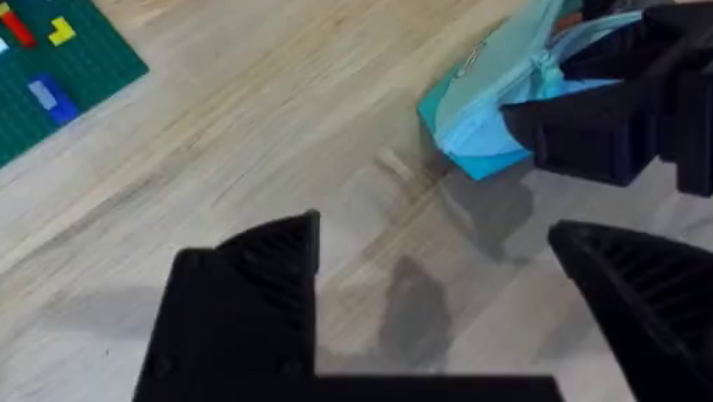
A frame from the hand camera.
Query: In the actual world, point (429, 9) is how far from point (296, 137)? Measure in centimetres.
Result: 16.6 cm
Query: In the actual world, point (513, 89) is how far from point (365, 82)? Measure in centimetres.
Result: 11.5 cm
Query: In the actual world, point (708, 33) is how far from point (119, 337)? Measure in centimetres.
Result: 36.2 cm
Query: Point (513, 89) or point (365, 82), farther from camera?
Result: point (365, 82)
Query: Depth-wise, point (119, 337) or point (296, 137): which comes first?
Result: point (119, 337)
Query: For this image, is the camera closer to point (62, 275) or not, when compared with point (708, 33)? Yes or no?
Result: no
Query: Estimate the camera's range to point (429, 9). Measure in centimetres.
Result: 43.4 cm
